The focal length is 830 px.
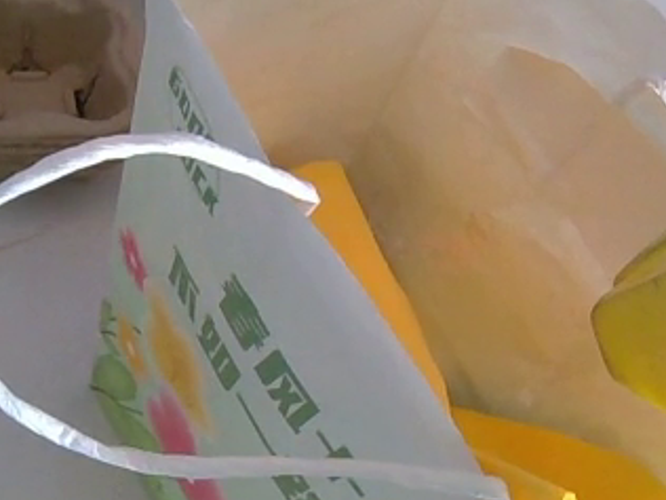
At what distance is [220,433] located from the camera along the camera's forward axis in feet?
0.85

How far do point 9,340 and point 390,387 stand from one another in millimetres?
293

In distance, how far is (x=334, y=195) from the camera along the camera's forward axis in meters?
0.30

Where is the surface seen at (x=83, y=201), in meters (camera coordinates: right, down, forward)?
(-0.137, -0.026, 0.462)

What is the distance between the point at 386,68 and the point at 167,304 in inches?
4.53

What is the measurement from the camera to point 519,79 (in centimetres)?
26.7

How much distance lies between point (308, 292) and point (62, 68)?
1.079 feet

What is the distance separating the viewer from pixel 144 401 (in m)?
0.33

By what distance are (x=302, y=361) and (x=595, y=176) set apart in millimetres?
121

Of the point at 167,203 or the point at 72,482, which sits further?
the point at 72,482

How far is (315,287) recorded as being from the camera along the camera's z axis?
0.594 feet

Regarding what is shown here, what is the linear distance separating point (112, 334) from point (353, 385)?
188 millimetres

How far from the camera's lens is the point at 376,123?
33.3 centimetres

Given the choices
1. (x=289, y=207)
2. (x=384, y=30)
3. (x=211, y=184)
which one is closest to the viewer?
(x=289, y=207)

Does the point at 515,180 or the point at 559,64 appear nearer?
the point at 559,64

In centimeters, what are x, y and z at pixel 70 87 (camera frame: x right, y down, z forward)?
(-14.1, -8.7, 45.8)

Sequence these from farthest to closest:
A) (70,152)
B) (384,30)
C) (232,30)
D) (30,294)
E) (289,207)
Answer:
(30,294), (384,30), (232,30), (289,207), (70,152)

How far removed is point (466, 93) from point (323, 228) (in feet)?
0.22

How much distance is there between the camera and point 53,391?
1.316ft

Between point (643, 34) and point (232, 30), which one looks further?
point (643, 34)

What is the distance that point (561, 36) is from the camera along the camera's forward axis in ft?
0.83

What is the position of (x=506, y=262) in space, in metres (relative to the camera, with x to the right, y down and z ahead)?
(0.065, 0.005, 0.309)

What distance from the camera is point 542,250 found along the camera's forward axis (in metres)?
0.29
